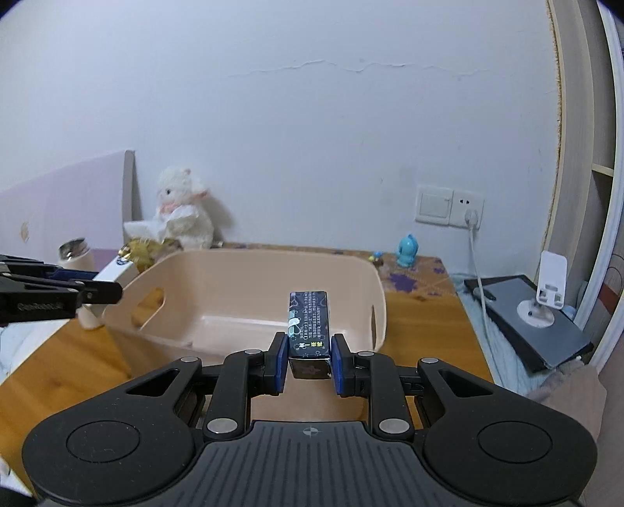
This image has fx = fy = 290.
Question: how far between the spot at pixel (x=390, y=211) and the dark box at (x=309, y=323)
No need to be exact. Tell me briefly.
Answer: Around 59 cm, point to point.

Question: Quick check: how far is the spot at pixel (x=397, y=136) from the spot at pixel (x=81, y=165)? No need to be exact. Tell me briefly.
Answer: Roughly 95 cm in a straight line.

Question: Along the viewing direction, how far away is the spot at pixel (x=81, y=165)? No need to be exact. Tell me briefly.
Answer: 68 cm, roughly.

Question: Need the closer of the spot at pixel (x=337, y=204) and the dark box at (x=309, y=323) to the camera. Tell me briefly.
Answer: The dark box at (x=309, y=323) is closer.

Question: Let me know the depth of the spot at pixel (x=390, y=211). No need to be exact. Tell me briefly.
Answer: That's 67 cm.

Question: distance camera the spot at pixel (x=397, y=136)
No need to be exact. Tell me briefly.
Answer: Approximately 58 cm.

